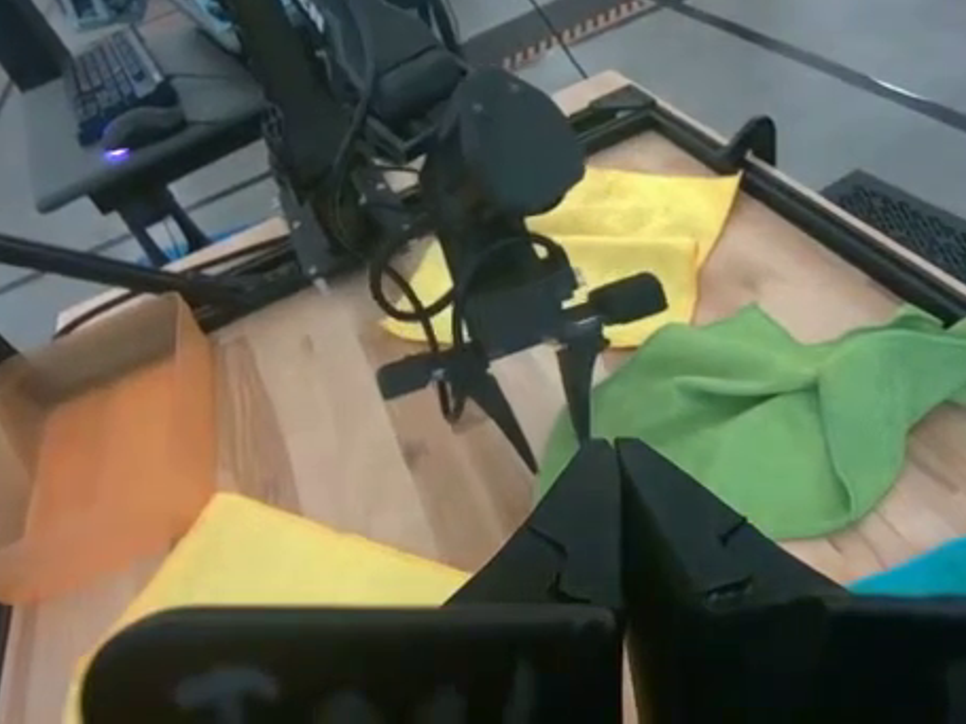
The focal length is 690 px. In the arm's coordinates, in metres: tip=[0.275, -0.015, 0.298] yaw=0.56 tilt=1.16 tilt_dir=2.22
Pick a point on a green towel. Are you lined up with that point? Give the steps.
Green towel: at (778, 415)
Spot straight below the gripper: below the picture
Offset right in the picture ≈ 0.091 m
Offset up in the picture ≈ 0.232 m
Picture right, in the arm's axes = (cos(yaw), sin(yaw)) = (cos(0.56), sin(0.56)) = (0.847, 0.531)
Picture up, in the arm's axes = (-sin(yaw), cos(yaw)) = (-0.531, 0.847)
Move = offset right × picture right + offset up × picture up = 0.091 × (0.847, 0.531) + 0.232 × (-0.531, 0.847) = (-0.046, 0.245) m
New position = tip + move = (0.275, -0.015) + (-0.046, 0.245) = (0.229, 0.230) m
Distance to move = √((-0.046)² + 0.245²) = 0.249 m
Lined up (within 0.02 m)? 0.249 ≥ 0.02, so no
